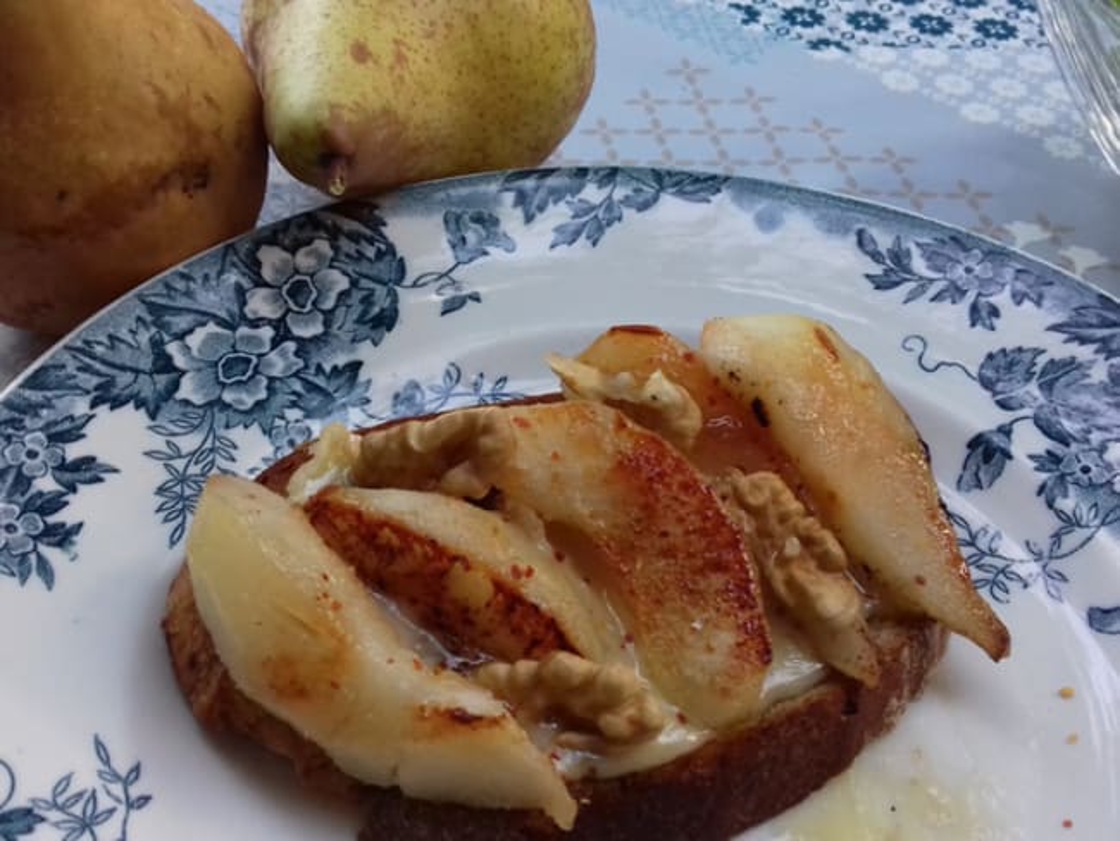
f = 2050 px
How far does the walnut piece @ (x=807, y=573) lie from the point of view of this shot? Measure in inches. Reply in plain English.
The camera is 12.4 in from the walnut piece @ (x=807, y=573).

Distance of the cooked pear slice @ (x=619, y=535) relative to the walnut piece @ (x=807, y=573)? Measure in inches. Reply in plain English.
I'd say 1.2 in.

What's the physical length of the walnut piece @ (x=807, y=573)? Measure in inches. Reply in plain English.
Maybe 1.5 in.

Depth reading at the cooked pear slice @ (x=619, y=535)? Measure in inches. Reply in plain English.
Somewhere near 12.3 in.

